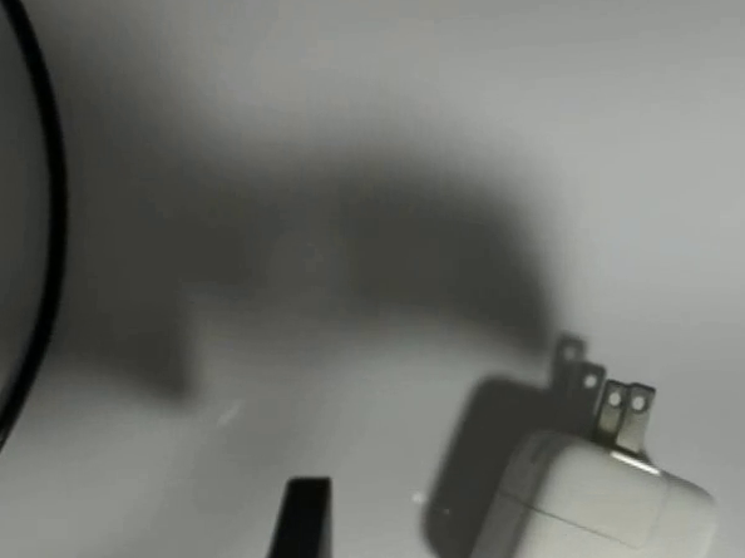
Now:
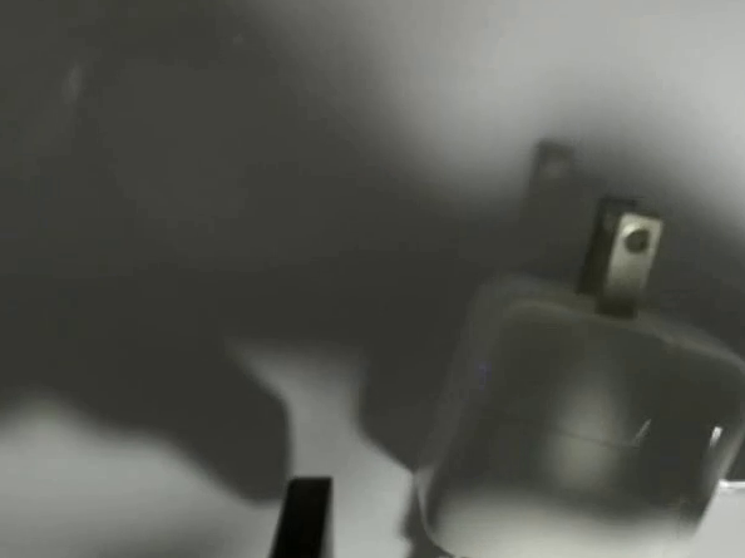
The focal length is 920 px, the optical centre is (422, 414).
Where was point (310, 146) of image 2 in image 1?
[420, 313]
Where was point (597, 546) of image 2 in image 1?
out of view
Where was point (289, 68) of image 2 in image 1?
[417, 261]
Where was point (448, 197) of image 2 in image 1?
[504, 366]
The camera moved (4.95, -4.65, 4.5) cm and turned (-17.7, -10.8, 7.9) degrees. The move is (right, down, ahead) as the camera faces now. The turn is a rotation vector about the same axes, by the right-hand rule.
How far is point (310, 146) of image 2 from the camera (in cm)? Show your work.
Same point in image 1: (420, 313)
Lens distortion: small
Without the rotation = (420, 313) rotated by (17.7, 10.8, -7.9) degrees = (567, -11)
Parallax in x = 567 - 310 = 257 px
Pixels from centre = 567 - 422 = 145 px
Depth = (focal length * move right - pixels from centre * move ahead) / parallax = (920 * 4.95 - 145 * 4.5) / 257 = (4554 - 652.5) / 257 = 3901.5 / 257 = 15.2 cm
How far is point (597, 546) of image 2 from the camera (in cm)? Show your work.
Same point in image 1: out of view, so can't triangulate
Estimated depth: about 14.8 cm
